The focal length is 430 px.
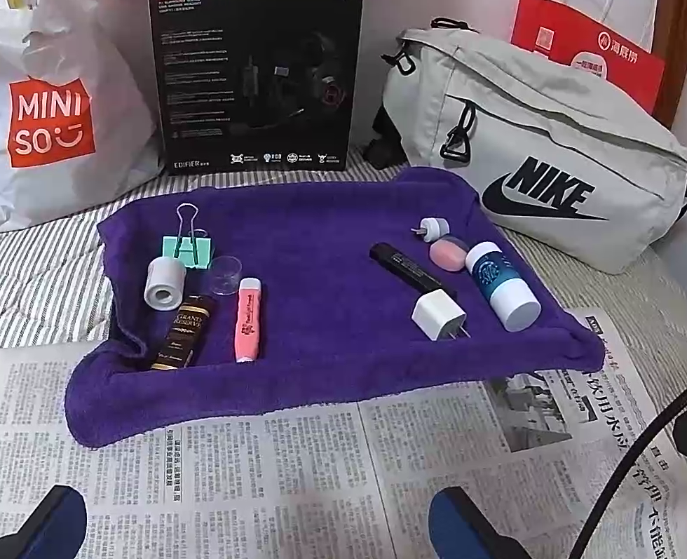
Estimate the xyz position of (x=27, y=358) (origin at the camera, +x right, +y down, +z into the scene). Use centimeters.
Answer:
(-23.0, 4.9, 25.1)

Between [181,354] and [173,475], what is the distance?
0.08 m

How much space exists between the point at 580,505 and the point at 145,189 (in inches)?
19.83

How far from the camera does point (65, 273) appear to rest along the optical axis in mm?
330

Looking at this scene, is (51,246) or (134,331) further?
(51,246)

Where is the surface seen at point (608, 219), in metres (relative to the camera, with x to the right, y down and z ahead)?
(0.296, -0.081, 0.413)

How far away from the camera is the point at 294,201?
0.40m

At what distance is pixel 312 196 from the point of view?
40.6 cm

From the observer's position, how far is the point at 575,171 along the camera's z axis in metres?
0.40

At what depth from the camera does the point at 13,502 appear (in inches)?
6.76

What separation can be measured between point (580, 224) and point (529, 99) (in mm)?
141

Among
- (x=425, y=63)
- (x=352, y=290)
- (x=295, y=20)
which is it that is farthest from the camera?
(x=425, y=63)

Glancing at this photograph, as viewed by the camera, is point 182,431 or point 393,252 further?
point 393,252

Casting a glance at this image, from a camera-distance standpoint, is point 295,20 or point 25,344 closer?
point 25,344

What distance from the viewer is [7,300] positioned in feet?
0.98

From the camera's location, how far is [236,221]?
1.270ft

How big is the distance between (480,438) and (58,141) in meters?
0.42

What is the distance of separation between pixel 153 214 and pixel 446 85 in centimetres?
32.0

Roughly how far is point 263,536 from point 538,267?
0.38 metres

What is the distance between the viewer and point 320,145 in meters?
0.49

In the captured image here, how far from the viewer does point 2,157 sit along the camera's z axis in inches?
12.22

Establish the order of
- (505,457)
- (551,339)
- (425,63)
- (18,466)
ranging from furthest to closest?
(425,63), (551,339), (505,457), (18,466)

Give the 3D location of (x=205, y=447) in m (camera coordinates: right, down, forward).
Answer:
(-0.080, 0.099, 0.230)
